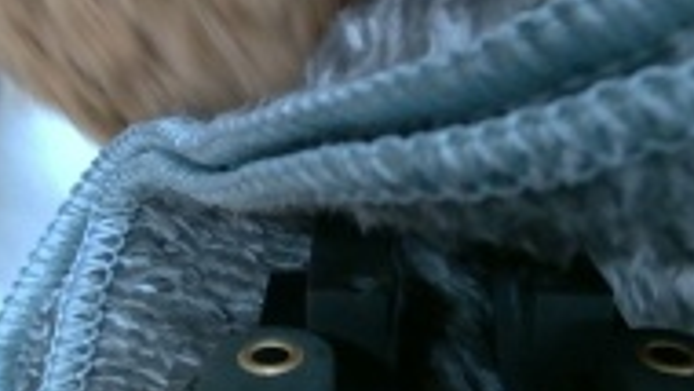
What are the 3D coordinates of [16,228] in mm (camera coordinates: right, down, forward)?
(-63, 6, 151)

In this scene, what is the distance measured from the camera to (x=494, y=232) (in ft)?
0.28

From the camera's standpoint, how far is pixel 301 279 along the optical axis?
9.2 centimetres

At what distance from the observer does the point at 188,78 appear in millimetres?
96

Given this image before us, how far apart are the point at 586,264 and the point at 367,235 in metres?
0.02

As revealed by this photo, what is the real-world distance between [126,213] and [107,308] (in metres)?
0.01

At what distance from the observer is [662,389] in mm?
67

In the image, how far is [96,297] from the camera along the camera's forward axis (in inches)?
3.93

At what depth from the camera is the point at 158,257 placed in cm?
10.3

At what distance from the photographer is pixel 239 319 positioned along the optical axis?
10.3 cm

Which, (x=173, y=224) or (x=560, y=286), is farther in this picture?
(x=173, y=224)

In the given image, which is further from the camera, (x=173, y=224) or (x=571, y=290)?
(x=173, y=224)

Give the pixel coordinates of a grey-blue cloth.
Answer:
[608, 158]

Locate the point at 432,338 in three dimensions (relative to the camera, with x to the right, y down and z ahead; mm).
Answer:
(9, 15, 87)

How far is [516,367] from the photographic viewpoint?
0.255 feet

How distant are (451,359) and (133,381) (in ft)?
0.14
